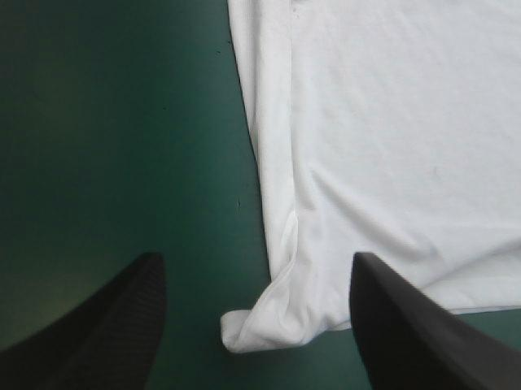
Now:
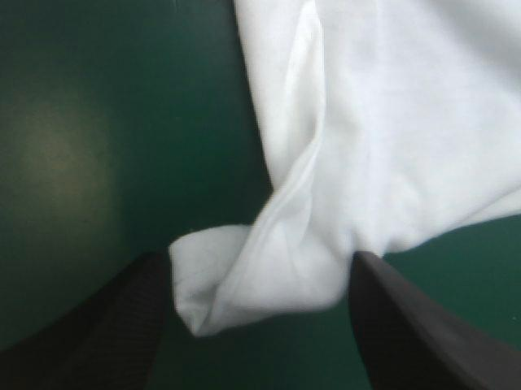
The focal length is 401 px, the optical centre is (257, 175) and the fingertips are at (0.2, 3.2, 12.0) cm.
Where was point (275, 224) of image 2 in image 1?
[271, 298]
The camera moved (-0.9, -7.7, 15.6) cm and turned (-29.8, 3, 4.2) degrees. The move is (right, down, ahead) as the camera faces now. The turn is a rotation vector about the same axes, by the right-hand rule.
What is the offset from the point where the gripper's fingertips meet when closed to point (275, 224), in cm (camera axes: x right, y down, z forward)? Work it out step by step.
Match in image 1: (271, 298)
Lens distortion: small
Corrected for the turn = (271, 298) rotated by (29.8, -3, -4.2) degrees = (251, 84)
Parallax in y = 84 - 224 = -140 px
Pixels from centre = 84 - 175 = -91 px
Depth = (focal length * move down - pixels from centre * move ahead) / parallax = (401 * (-7.7) - (-91) * 15.6) / (-140) = (-3087.7 - (-1419.6)) / (-140) = -1668.1 / (-140) = 11.9 cm
Right of the camera = (x - centre x) * depth / focal length = (275 - 257) * 11.9 / 401 = 0.5 cm
Down from the camera = (y - centre y) * depth / focal length = (224 - 175) * 11.9 / 401 = 1.5 cm
Offset = (right, down, depth) - fingertips = (0.5, 1.5, 11.9) - (0.2, 3.2, 12.0) = (0.3, -1.7, -0.1) cm
Would the fingertips close on that exact spot? maybe
